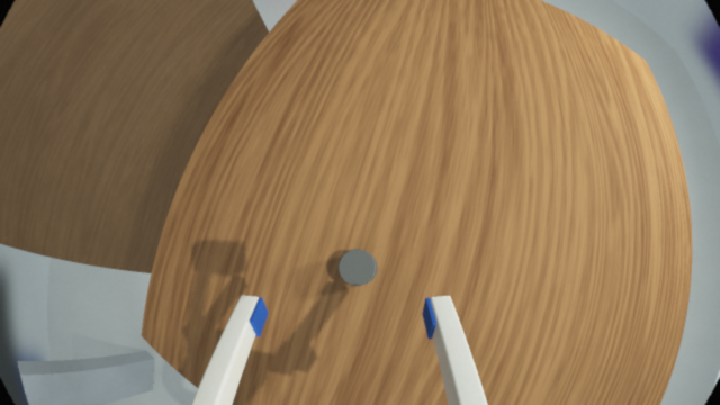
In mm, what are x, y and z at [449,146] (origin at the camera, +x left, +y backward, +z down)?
(-83, -218, -52)

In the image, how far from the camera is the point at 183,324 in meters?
0.204

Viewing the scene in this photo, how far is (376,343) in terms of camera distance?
17.9cm

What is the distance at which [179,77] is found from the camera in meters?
0.403

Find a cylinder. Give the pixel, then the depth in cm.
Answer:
[358,267], 17.8 cm

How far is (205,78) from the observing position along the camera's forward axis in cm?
47.6

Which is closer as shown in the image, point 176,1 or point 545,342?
point 545,342

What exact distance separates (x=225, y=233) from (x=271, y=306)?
0.088 m

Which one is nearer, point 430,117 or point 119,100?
point 430,117

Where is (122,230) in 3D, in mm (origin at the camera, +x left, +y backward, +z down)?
(506, -355, 59)

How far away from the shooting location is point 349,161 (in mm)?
227

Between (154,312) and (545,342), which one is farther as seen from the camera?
(154,312)

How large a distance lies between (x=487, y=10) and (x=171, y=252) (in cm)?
55.8

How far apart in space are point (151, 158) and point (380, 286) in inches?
21.28

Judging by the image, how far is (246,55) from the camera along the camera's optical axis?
1.900ft

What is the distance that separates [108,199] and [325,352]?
0.505 meters

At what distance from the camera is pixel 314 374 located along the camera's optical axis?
177mm

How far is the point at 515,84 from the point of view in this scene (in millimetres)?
228
